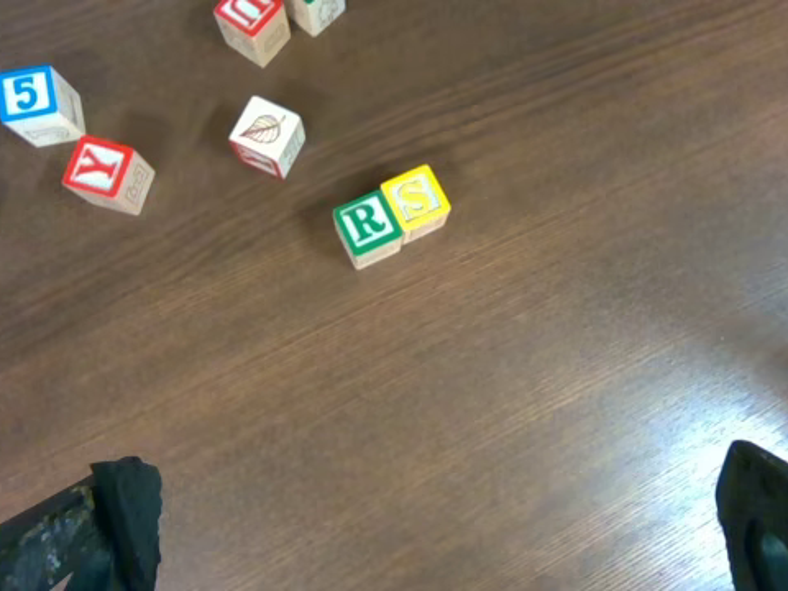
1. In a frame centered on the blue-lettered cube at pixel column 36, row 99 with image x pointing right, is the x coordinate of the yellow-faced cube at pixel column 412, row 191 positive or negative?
Positive
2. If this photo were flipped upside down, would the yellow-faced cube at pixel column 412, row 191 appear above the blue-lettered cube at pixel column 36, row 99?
Yes
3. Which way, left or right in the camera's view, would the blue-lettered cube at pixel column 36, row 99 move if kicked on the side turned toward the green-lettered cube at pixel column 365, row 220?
Left
